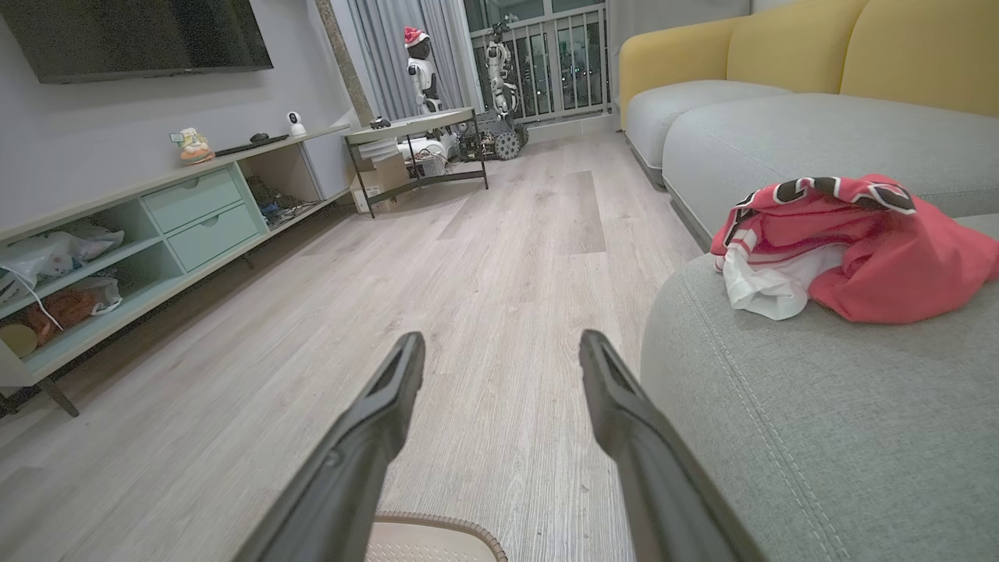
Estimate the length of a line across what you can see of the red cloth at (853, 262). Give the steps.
Physical size ~ 10.5 cm
Edges: (831, 308), (894, 180)
Size in the image = sqrt((894 - 831)**2 + (308 - 180)**2) = 143 px
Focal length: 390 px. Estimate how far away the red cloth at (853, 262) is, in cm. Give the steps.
Depth = focal length * physical size / size in the image = 390 * 10.5 / 143 = 28.6 cm
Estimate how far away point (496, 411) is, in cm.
79.9
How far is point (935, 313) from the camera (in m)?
0.28
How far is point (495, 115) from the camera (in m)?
3.23
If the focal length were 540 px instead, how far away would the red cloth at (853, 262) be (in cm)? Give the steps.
Depth = focal length * physical size / size in the image = 540 * 10.5 / 143 = 39.7 cm
